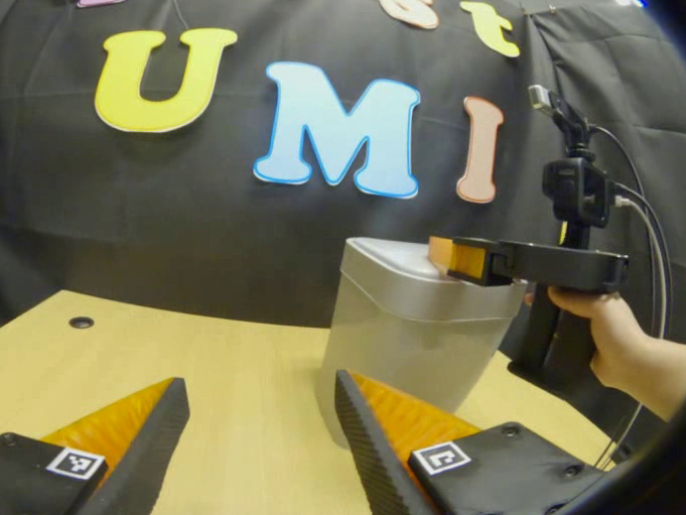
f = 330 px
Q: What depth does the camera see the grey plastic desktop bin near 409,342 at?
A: 13.8 in
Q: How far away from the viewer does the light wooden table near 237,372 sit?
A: 21.9 in
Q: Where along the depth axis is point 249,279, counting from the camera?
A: 30.1 in
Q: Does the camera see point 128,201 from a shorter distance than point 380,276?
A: Nope
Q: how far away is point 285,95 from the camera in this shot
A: 25.6 in
